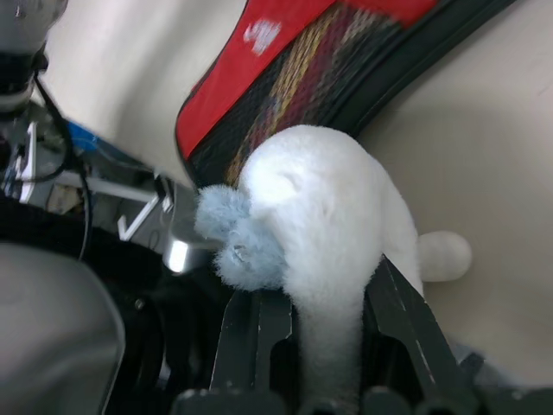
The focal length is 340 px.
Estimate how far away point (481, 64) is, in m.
0.123
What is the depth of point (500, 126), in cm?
11.5
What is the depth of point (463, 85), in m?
0.125
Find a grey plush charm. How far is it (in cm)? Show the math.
Location: (251, 263)
Opposite edges: (212, 186), (263, 288)
Span in the image = sqrt((263 - 212)^2 + (288 - 186)^2) = 114 px
Real span ≈ 2.4 cm
Depth = focal length * real span / span in the image = 340 * 2.4 / 114 = 7.2 cm
